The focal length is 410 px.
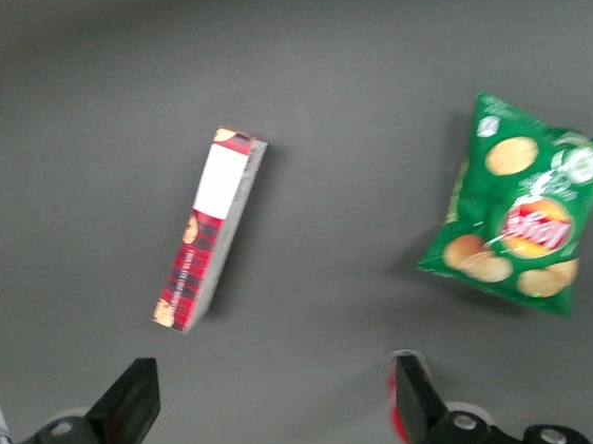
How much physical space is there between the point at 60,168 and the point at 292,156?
310 mm

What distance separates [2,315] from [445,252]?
0.604 meters

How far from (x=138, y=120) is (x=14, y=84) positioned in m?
0.177

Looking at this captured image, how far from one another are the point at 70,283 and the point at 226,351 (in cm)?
23.5

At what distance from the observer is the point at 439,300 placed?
48.7 centimetres

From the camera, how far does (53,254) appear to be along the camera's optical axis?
1.839 ft

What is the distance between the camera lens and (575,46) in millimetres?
434

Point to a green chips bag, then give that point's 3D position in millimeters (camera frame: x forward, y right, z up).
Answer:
(516,222), at (385, 210, 0)

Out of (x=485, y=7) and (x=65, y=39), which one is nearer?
(x=485, y=7)

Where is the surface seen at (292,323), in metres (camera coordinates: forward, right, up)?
(0.520, -0.005, -0.129)

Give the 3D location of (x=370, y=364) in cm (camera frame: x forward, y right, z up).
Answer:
(51.0, 9.4, -17.9)

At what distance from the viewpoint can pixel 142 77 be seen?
1.678 feet

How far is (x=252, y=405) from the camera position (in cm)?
54.3

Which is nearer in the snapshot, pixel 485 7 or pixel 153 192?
pixel 485 7

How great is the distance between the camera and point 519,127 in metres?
0.397

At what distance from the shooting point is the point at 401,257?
19.28 inches

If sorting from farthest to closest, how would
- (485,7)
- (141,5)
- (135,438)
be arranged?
(141,5) > (485,7) > (135,438)

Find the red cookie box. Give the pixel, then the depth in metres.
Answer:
[211,228], 0.439 metres

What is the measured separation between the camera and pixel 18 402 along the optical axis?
0.598 m
